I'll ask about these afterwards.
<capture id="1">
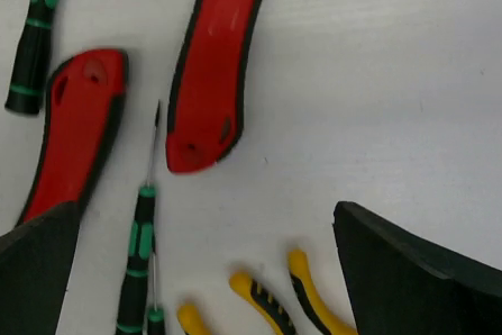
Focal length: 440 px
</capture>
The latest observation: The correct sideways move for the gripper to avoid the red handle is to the right.
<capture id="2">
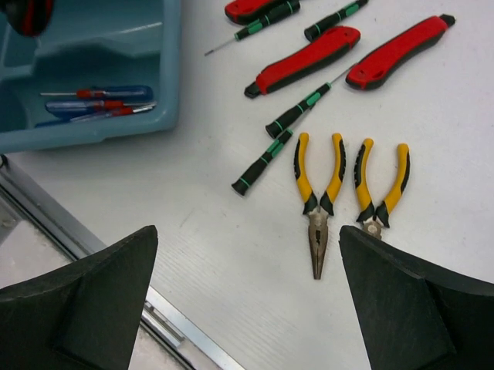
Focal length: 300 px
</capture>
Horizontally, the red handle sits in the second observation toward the right.
